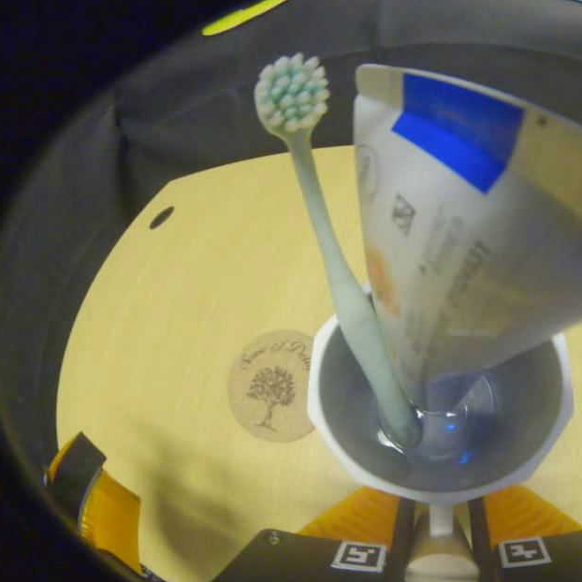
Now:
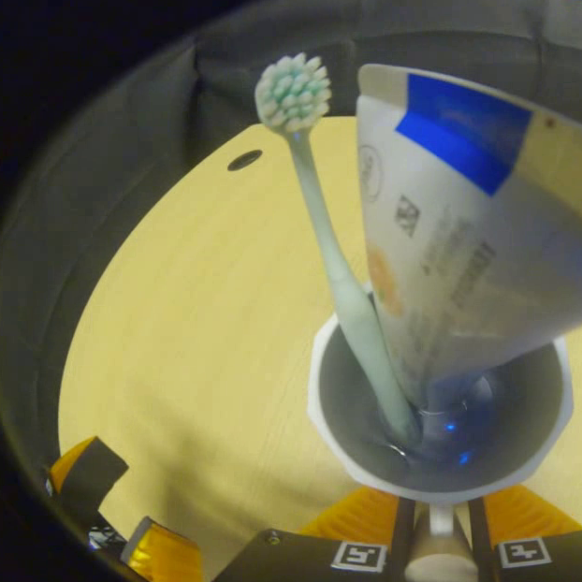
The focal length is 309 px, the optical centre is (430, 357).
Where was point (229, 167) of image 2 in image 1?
[151, 226]
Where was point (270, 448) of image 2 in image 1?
[179, 429]
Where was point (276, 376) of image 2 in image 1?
[179, 376]
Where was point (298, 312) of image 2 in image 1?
[189, 329]
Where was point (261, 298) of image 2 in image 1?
[170, 324]
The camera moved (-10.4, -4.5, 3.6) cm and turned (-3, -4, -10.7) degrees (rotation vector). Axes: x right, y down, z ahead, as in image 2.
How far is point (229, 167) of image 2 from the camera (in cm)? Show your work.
Same point in image 1: (151, 226)
Lens distortion: too large to triangulate
Depth ≈ 26.3 cm
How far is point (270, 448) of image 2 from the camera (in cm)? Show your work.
Same point in image 1: (179, 429)
Lens distortion: too large to triangulate
Depth ≈ 16.3 cm
